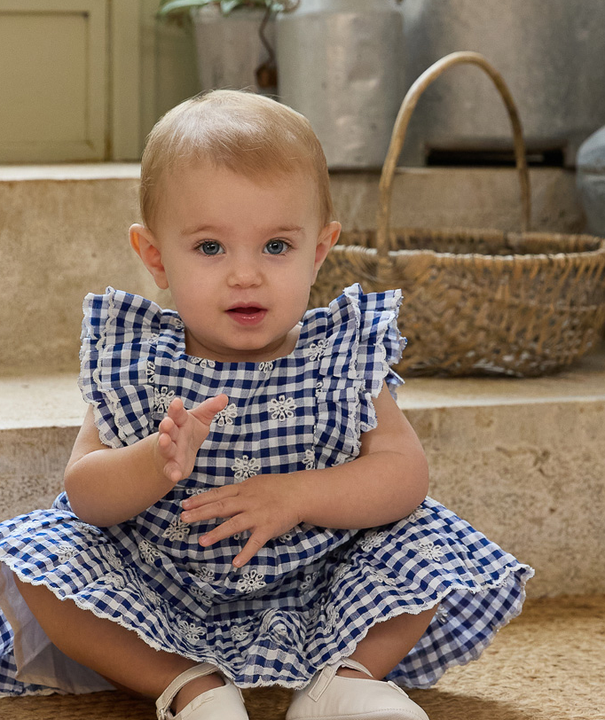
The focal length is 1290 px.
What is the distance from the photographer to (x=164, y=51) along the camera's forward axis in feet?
7.95

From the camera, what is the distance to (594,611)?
1.59 meters

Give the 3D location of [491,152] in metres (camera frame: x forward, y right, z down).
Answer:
(2.28, 0.33, -0.36)

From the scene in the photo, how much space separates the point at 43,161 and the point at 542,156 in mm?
889

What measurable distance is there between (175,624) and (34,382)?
23.6 inches

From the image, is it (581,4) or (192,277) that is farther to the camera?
(581,4)

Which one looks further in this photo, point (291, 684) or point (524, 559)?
point (524, 559)

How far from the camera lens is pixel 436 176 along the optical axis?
211 cm

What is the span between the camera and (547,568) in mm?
1629

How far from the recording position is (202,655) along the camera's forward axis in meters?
1.17

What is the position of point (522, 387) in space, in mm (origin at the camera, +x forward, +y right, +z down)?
(1721, 291, 36)

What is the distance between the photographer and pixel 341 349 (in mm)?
1278

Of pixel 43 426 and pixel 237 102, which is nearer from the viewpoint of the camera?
pixel 237 102

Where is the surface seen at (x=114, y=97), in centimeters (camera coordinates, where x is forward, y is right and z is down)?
(238, -34, -48)

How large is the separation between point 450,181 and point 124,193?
56 cm

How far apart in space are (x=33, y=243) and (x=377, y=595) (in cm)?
86

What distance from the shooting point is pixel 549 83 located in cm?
221

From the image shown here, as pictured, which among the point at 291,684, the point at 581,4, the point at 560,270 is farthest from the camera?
the point at 581,4

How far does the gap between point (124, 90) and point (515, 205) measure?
752mm

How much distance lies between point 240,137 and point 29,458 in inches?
18.6

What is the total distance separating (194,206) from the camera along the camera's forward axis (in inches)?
46.5

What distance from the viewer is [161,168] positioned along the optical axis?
1207 mm

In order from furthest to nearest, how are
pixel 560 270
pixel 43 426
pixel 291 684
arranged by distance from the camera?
1. pixel 560 270
2. pixel 43 426
3. pixel 291 684
